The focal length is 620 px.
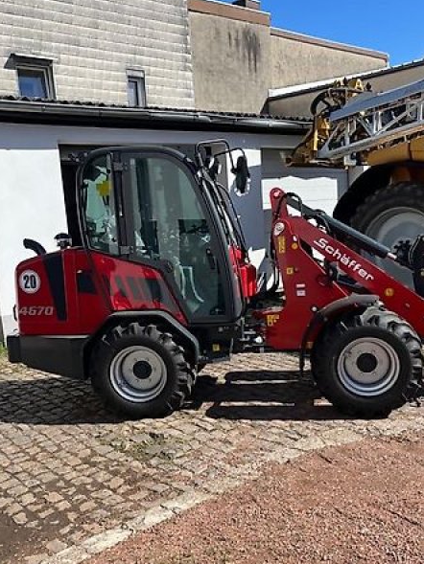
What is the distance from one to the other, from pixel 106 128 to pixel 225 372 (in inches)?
171

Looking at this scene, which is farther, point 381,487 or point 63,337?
point 63,337

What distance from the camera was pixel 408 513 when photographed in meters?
3.29

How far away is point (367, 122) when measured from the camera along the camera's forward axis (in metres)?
8.46

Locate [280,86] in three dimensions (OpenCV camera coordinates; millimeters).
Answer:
(2236, -6347, 20268)

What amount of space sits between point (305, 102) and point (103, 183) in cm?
1279

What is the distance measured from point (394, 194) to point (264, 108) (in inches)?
470

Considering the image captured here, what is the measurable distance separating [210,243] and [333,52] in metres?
19.7

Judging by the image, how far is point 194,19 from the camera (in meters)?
17.0

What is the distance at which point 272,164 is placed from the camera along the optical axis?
11322 millimetres

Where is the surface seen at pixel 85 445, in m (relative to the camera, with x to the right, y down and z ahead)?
(-1.00, 1.30, 4.86)

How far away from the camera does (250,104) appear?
18569mm

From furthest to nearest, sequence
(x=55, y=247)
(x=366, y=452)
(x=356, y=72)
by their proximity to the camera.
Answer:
(x=356, y=72)
(x=55, y=247)
(x=366, y=452)

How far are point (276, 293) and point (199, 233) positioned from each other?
1.01 metres

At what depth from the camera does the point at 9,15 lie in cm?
1270

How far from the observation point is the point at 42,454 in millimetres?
4760

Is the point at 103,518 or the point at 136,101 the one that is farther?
the point at 136,101

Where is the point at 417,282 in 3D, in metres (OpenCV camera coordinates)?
(1.85, 0.01, 5.48)

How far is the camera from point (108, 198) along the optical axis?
5282mm

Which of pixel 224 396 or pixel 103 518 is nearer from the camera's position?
pixel 103 518

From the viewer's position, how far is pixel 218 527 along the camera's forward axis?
3.36 metres

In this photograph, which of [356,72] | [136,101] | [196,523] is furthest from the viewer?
[356,72]

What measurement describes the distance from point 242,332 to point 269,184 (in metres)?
6.23
